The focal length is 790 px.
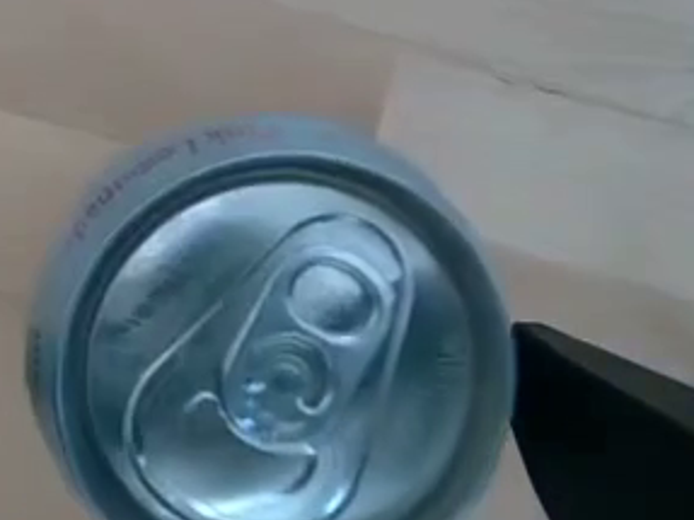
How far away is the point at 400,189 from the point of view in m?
0.10

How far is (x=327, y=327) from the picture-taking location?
3.82 inches

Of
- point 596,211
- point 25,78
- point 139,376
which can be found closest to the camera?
point 139,376

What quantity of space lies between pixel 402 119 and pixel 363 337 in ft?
0.43

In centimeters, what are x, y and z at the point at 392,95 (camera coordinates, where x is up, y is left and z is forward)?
(4.5, -1.2, 21.9)

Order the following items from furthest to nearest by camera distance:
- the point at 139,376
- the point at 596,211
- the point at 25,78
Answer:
the point at 596,211 → the point at 25,78 → the point at 139,376

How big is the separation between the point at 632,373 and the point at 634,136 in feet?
0.51

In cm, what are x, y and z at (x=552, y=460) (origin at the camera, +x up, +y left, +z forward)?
(-2.5, -2.5, 10.6)

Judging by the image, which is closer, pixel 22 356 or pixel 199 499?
pixel 199 499

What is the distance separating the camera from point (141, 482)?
9.4 centimetres

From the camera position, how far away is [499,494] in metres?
0.24

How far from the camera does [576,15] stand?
0.757ft

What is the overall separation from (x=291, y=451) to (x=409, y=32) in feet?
0.49

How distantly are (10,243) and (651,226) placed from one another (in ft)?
0.58

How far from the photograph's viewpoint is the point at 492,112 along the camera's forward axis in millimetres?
227

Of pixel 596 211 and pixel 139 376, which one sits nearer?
pixel 139 376

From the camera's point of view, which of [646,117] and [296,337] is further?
[646,117]

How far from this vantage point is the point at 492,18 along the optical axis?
0.23 m

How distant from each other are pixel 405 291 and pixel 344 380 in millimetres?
13

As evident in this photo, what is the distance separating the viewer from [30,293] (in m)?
0.20

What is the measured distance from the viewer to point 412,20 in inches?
8.63

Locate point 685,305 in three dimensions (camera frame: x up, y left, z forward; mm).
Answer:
(-13, -92, 245)

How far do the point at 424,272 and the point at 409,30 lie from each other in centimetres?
13.5
